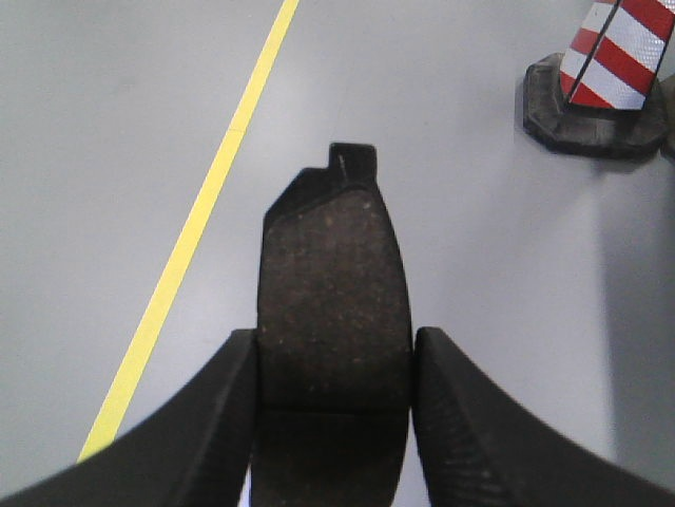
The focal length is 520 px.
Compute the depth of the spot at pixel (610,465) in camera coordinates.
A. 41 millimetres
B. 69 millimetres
B
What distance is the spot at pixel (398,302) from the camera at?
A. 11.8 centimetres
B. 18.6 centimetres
A
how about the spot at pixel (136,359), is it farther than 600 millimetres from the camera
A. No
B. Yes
B
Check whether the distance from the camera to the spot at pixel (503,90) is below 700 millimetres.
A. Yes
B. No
B
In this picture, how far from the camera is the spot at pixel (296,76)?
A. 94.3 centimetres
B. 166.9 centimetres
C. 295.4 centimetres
B
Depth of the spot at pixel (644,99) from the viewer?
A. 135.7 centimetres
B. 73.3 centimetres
A
